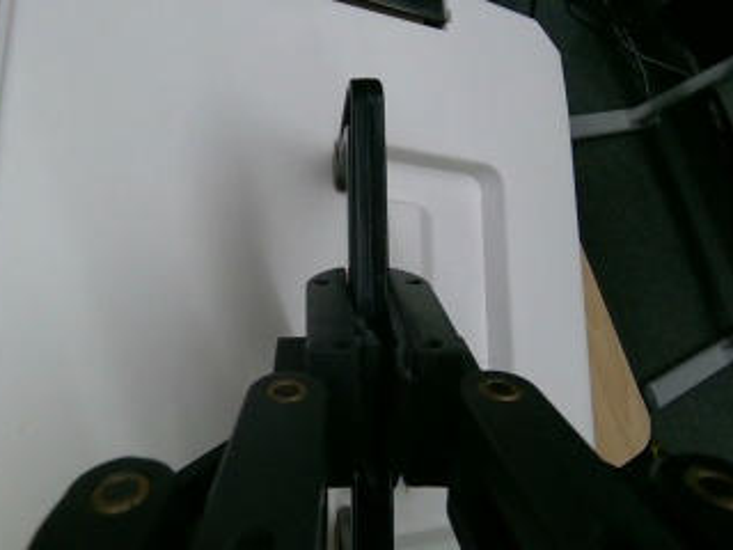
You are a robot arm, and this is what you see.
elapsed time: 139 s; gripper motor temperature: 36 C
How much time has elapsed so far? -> 139 s
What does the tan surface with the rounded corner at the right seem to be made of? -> Wood, or something wood-look
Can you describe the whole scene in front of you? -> My black gripper is closed around a slim black object held upright, seen edge-on. Below it is a large white surface with a recessed outline, and part of another dark object shows at the top edge. To the right are a tan rounded board, grey metal legs and a dark floor with some cables.
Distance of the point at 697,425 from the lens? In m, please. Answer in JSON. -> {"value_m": 1.45}
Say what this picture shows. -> It shows a black gripper holding a thin black object above a white surface, with a dark floor off to the right.
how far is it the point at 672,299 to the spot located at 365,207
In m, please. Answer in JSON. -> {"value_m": 1.66}
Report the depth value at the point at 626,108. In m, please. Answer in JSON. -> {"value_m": 1.56}
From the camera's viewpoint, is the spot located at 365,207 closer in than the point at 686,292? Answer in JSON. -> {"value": true}
